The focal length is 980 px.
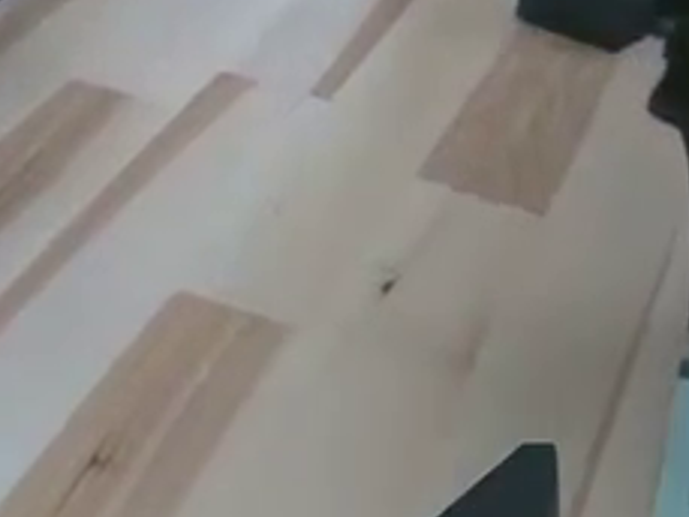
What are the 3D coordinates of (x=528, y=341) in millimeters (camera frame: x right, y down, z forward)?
(53, 24, 280)

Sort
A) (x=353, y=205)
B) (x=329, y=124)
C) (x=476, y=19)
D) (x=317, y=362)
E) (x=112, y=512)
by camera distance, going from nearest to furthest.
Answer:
(x=112, y=512) → (x=317, y=362) → (x=353, y=205) → (x=329, y=124) → (x=476, y=19)

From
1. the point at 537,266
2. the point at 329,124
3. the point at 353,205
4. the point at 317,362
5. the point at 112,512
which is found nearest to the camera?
the point at 112,512

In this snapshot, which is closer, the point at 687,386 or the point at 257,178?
the point at 687,386

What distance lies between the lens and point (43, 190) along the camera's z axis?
33.6 cm

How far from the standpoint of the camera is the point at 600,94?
0.363 metres

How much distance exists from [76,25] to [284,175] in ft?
0.393

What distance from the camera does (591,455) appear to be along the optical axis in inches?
9.89

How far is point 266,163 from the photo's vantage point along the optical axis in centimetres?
34.2

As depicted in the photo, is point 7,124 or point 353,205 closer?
point 353,205

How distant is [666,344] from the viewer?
0.276 metres

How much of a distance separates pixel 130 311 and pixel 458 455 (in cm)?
10.5

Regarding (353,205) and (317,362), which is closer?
(317,362)

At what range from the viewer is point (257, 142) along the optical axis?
35.0 cm

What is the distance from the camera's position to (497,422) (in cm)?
26.1

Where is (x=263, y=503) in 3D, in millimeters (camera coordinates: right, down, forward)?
(-19, 61, 249)

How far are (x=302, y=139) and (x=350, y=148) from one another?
0.055 ft

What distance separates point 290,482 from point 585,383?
0.085 meters

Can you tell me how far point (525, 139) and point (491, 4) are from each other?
8.9 centimetres

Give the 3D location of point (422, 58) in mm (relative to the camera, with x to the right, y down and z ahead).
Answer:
(31, -77, 383)

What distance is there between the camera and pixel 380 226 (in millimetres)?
317

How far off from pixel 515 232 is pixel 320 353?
7.7cm

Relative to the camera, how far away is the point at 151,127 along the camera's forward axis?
35.7cm
